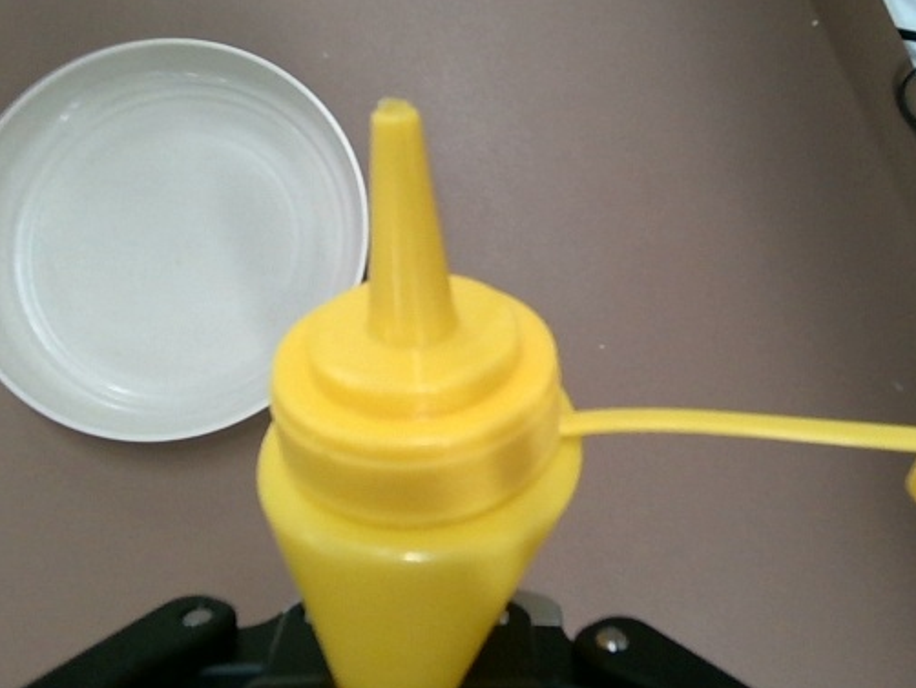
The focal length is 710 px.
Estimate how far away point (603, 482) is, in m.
0.355
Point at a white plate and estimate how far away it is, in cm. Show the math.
Pixel: (159, 208)
Edge pixels: (26, 402), (277, 68)
Size in pixels = √((277 - 26)² + (402 - 68)²) = 418 px
Real size ≈ 19.9 cm
Distance = focal length · real size / size in pixels = 710 · 19.9 / 418 = 33.8 cm
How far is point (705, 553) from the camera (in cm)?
35.2
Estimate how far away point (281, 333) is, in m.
0.352
